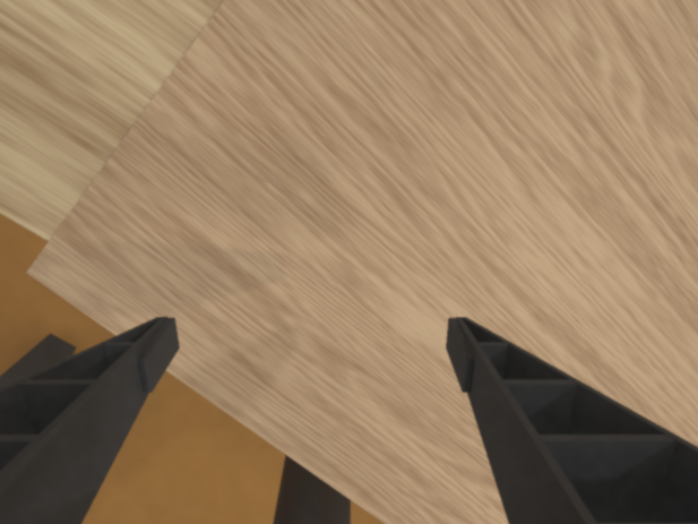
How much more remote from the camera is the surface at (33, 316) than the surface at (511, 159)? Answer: 108.4 cm
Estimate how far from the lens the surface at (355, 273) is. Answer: 19.3 cm
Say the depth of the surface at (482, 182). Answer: 17.8 cm
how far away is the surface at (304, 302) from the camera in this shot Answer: 19.9 cm
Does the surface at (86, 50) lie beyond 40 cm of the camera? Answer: no
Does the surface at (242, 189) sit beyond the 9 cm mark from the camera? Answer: yes
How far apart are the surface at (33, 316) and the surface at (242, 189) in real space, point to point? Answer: 136.8 cm
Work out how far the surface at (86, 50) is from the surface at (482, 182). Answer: 15.2 cm
